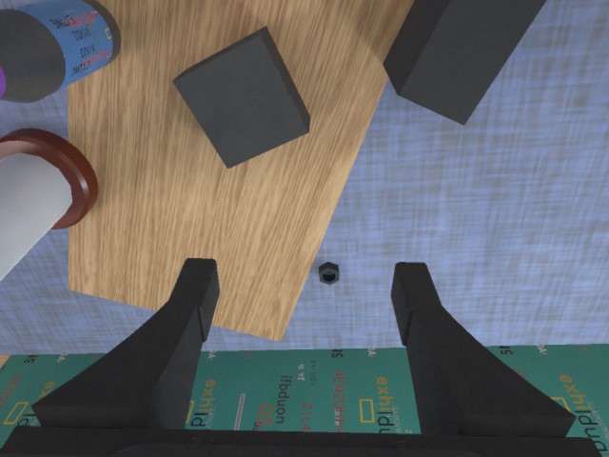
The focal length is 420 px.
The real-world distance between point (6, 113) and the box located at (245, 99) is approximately 0.21 metres.
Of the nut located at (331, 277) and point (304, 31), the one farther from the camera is the nut located at (331, 277).
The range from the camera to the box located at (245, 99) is 0.30 metres.
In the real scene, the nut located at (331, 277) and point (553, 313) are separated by 0.24 metres, point to point.
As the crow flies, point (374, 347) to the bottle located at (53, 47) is 0.40 metres.
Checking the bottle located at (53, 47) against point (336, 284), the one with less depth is the bottle located at (53, 47).
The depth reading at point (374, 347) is 0.48 metres.
